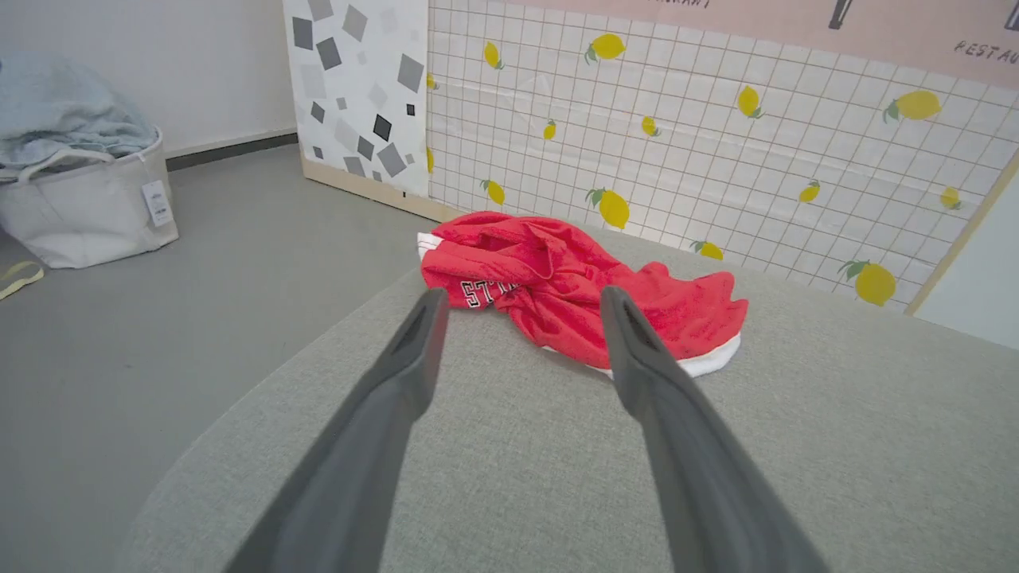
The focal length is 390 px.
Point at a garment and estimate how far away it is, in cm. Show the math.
Pixel: (518, 263)
Edge pixels: (418, 245), (738, 344)
Size in the image = √((738 − 418)² + (344 − 245)²) = 335 px
Actual size ≈ 28.4 cm
Distance = focal length × actual size ÷ size in the image = 390 × 28.4 ÷ 335 = 33.1 cm
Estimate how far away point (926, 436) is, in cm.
25.9
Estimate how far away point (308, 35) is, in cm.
117.0
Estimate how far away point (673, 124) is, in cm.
87.2
